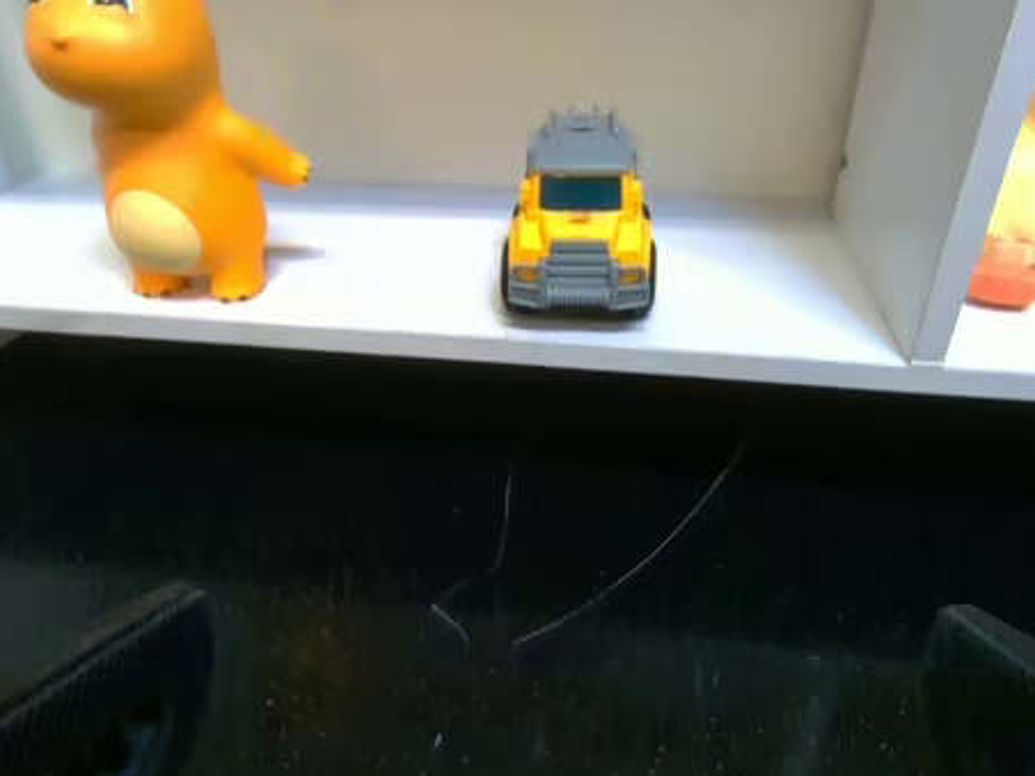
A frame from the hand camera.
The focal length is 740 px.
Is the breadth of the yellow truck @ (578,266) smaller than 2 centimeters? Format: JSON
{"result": false}

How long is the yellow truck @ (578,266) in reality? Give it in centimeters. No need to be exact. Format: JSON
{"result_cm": 8}

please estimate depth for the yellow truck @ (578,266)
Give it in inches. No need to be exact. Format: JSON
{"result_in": 11}

